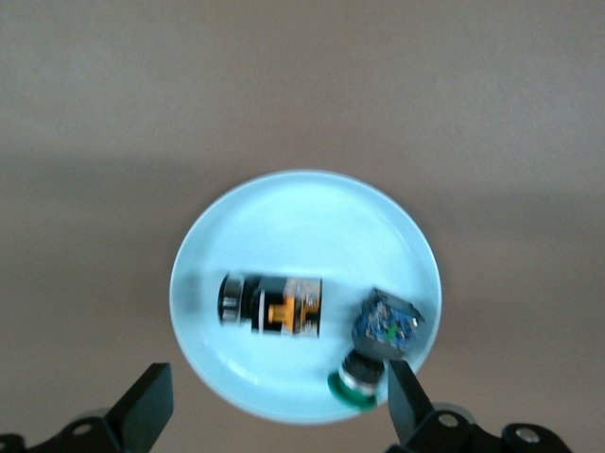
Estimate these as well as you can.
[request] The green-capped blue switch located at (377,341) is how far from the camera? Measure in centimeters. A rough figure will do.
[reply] Close to 24 cm.
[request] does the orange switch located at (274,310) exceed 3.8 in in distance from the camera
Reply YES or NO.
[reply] YES.
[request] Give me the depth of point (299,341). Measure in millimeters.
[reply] It's roughly 274 mm from the lens.
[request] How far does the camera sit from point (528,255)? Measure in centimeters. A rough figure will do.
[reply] About 26 cm.
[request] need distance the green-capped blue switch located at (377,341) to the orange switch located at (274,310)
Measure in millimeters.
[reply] They're about 72 mm apart.
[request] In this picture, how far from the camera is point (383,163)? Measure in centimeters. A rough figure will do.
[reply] Point (383,163) sits about 25 cm away.
